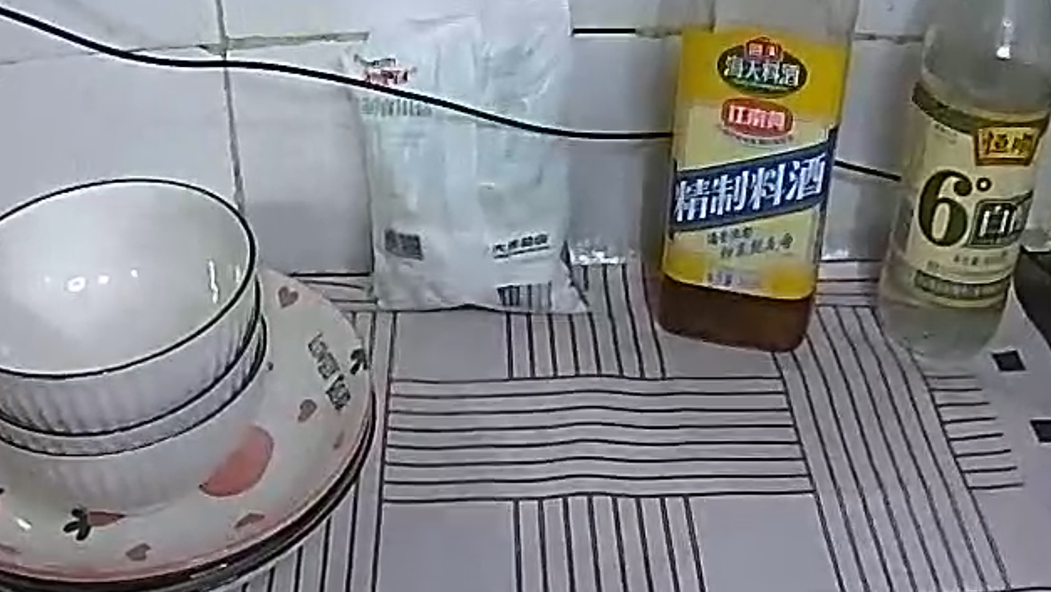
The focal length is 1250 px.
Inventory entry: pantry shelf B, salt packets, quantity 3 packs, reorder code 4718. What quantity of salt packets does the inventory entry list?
3 packs

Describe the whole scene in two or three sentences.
A surface covered with a light, black-striped cloth stands against a white tiled wall. Stacked white bowls with dark rims sit on patterned plates at the left, a white plastic bag stands near the middle, and two labelled bottles stand at the right. A black cable runs across the wall behind them.

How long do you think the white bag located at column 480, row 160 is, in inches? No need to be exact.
5

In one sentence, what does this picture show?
It shows bowls and plates, a white bag and two labelled bottles on a striped cover beside a tiled wall.

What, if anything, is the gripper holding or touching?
Nothing; no gripper is visible.

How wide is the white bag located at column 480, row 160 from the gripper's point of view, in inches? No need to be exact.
3

